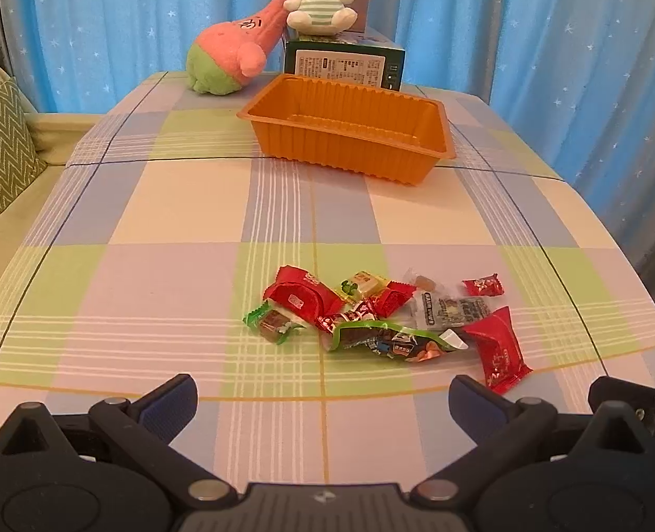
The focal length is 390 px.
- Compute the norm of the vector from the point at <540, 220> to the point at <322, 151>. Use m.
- approx. 0.32 meters
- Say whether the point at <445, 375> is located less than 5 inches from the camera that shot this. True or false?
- false
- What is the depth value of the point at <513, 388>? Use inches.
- approx. 12 inches
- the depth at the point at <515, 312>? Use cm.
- approx. 37 centimeters
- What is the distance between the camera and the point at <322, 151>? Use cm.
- approx. 48 centimeters
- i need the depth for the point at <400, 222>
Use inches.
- approx. 18 inches
